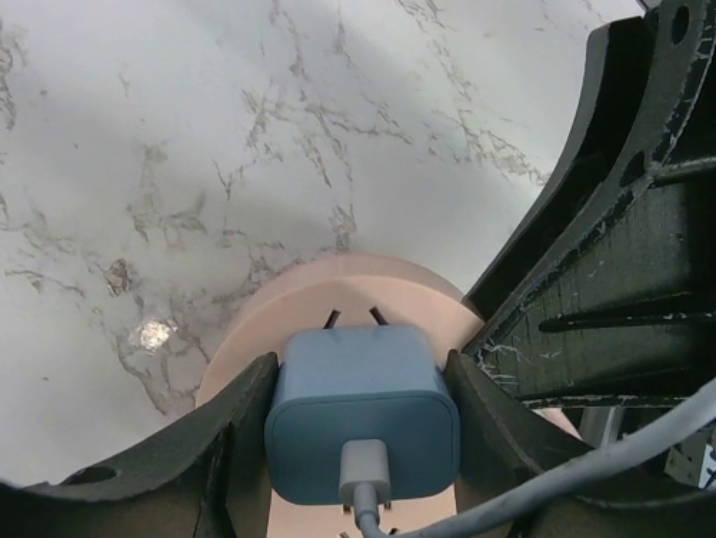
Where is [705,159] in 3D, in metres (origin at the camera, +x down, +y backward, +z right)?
(-0.025, -0.128, 0.081)

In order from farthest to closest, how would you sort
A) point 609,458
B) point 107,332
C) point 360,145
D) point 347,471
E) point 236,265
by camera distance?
point 360,145 > point 236,265 > point 107,332 > point 347,471 > point 609,458

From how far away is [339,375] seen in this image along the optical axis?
0.414ft

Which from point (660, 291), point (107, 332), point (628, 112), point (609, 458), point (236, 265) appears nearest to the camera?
point (609, 458)

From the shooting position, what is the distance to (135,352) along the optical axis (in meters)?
0.203

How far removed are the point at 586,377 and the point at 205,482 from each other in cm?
11.3

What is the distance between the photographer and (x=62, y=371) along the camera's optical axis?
191 mm

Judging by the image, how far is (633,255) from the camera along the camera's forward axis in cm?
14.2

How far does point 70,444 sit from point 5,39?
143 mm

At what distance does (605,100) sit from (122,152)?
17.0cm

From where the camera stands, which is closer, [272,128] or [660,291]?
[660,291]

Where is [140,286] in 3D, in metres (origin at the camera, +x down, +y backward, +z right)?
(0.007, -0.208, -0.080)

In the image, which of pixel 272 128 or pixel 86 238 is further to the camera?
pixel 272 128

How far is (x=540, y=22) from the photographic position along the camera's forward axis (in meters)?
0.348

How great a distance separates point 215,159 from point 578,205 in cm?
14.1

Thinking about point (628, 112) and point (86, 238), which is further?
point (86, 238)

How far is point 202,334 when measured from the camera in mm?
216

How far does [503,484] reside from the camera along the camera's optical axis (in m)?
0.084

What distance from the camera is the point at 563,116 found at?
34.5cm

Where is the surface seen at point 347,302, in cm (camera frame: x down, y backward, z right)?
(0.9, -15.6, -0.3)

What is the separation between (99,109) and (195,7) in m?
0.062

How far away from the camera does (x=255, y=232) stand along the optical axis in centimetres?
23.4

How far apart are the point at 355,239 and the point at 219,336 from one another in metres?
0.076
